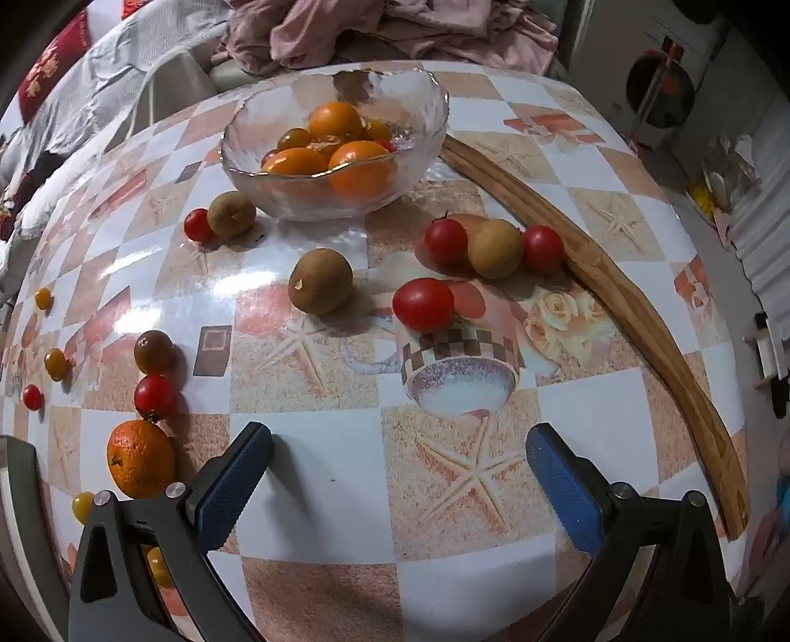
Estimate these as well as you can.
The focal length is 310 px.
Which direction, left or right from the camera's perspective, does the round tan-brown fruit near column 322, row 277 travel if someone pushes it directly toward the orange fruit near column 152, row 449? left
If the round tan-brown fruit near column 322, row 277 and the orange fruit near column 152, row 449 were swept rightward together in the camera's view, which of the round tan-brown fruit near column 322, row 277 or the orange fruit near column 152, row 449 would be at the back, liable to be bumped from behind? the orange fruit
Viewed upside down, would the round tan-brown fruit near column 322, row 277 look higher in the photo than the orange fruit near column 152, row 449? no
